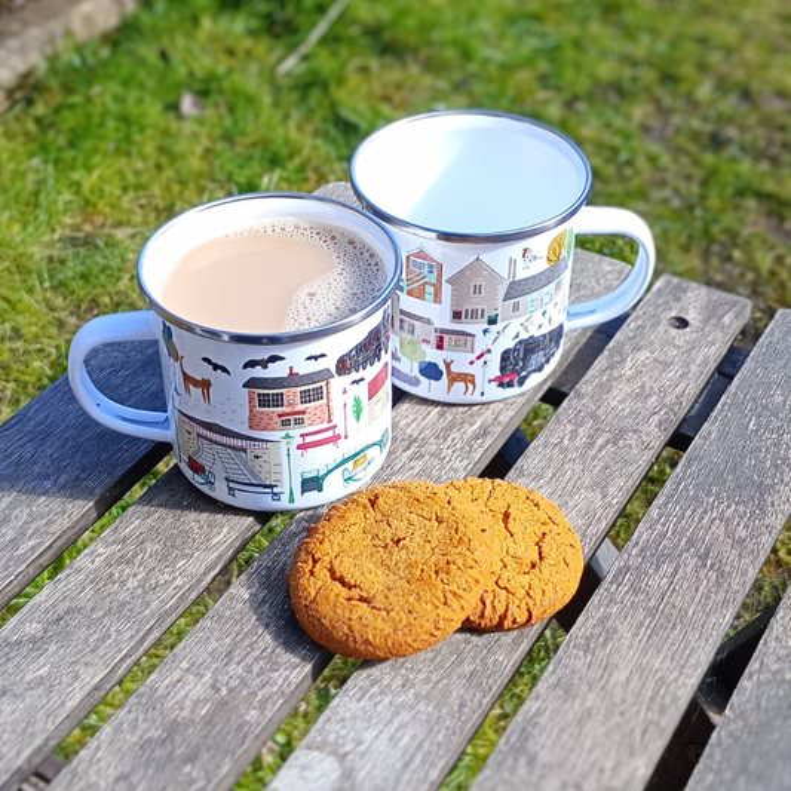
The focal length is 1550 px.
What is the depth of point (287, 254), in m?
0.55
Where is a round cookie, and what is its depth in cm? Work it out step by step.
Position in the image: (391, 570)
Opposite edges: (297, 615), (486, 526)
Size in the image = sqrt((486 - 297)**2 + (615 - 526)**2) = 209 px
Physical size ~ 6.7 cm
Depth = focal length * physical size / size in the image = 1550 * 6.7 / 209 = 49.7 cm
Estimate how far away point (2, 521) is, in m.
0.54
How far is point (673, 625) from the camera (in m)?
0.51
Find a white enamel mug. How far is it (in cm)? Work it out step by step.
Position in the image: (258, 380)
Opposite edges: (140, 273), (374, 472)
Size in the image = sqrt((374 - 140)**2 + (472 - 273)**2) = 307 px
Physical size ~ 10.3 cm
Depth = focal length * physical size / size in the image = 1550 * 10.3 / 307 = 52.0 cm
